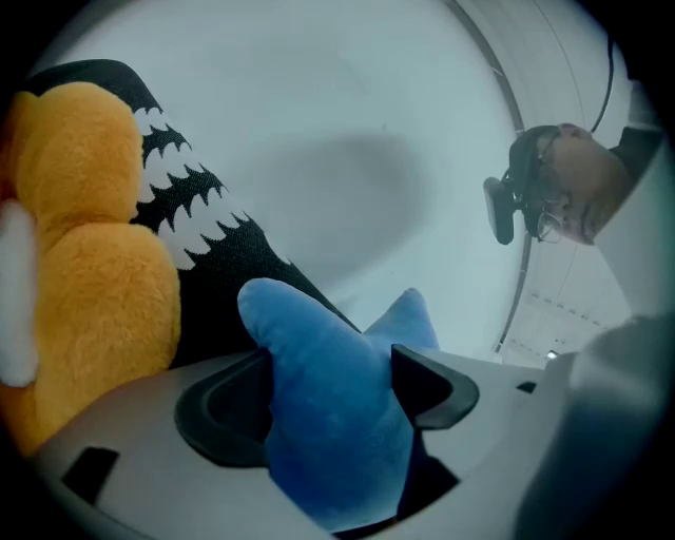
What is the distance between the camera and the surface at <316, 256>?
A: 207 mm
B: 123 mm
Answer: A: 207 mm
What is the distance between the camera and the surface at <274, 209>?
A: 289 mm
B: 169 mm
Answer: B: 169 mm
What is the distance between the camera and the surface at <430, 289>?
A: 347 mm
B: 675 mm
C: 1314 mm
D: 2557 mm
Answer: A: 347 mm
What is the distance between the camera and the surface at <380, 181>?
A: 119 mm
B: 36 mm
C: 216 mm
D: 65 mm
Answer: C: 216 mm
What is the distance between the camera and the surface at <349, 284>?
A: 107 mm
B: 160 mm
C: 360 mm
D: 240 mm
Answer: D: 240 mm
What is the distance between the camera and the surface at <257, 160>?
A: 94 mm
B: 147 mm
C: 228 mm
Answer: B: 147 mm
